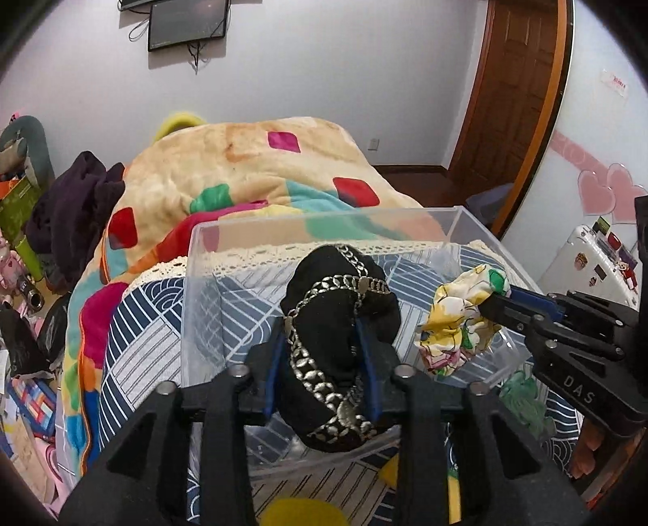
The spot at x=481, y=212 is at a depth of 1445 millimeters.
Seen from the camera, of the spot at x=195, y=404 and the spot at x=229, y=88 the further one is the spot at x=229, y=88.
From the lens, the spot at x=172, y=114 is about 966 millimeters away.
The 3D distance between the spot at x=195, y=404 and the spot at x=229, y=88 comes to 1432 millimeters.
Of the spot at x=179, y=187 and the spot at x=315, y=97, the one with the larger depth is the spot at x=315, y=97.
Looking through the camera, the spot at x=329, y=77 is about 1178 millimeters away.
